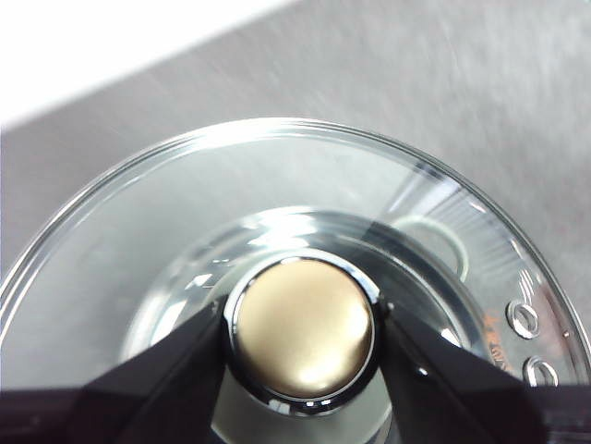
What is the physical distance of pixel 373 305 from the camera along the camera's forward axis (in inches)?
4.60

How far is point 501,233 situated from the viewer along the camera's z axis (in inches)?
7.55

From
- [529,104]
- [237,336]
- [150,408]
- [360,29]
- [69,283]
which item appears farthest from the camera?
[360,29]

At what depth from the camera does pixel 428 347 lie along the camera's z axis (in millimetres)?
94

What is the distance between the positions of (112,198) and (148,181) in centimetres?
1.7

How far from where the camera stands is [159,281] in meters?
0.189

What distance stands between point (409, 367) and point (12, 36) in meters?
0.574

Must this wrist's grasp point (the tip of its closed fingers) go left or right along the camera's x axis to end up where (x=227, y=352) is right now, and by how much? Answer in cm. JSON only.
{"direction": "left", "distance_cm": 1.9}

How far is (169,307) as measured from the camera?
0.602 feet

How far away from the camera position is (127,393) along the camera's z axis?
72 millimetres

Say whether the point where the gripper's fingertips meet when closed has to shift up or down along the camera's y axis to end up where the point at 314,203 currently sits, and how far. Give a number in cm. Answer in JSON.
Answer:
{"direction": "up", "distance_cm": 3.6}

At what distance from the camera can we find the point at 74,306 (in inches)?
6.99

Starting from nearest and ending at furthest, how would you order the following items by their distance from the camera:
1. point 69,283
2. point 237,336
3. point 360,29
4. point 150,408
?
point 150,408 < point 237,336 < point 69,283 < point 360,29

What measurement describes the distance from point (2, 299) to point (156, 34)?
56.0 centimetres

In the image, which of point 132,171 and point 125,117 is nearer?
point 132,171

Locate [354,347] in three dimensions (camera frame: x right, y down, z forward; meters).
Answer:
(0.013, 0.031, 0.105)

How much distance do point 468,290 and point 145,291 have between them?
0.475 feet

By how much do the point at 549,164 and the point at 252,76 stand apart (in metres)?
0.429

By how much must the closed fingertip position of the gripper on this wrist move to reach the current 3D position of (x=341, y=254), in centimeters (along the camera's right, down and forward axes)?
(1.8, -1.2, 6.3)

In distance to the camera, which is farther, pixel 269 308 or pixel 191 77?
pixel 191 77

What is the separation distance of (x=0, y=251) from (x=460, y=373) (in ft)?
1.699

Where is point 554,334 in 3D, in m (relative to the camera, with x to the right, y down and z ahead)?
(0.103, 0.046, 0.172)

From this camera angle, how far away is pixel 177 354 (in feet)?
0.300

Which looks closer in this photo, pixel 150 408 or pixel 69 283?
pixel 150 408

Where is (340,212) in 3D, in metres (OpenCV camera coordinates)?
(0.018, -0.005, 0.202)

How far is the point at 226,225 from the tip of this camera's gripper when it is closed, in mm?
77

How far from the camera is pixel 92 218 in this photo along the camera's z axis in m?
0.180
